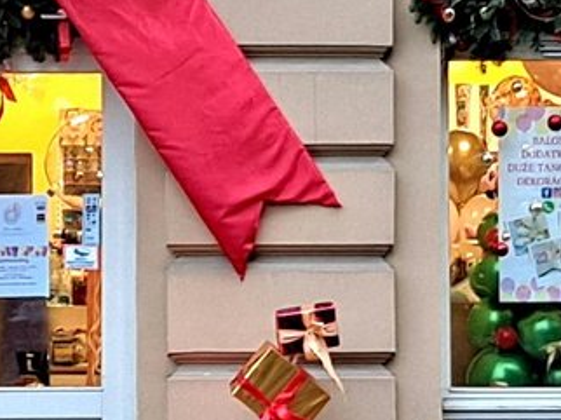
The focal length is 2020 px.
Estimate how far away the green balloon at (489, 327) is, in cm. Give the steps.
Edges: (466, 336), (519, 336)
True size ≈ 21.5 cm
Size in the image = 519 - 466 = 53 px
Depth = focal length · true size / size in the image = 2020 · 21.5 / 53 = 819.4 cm
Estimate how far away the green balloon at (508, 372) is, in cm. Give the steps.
Edges: (485, 377), (536, 377)
True size ≈ 20.7 cm
Size in the image = 536 - 485 = 51 px
Depth = focal length · true size / size in the image = 2020 · 20.7 / 51 = 819.9 cm
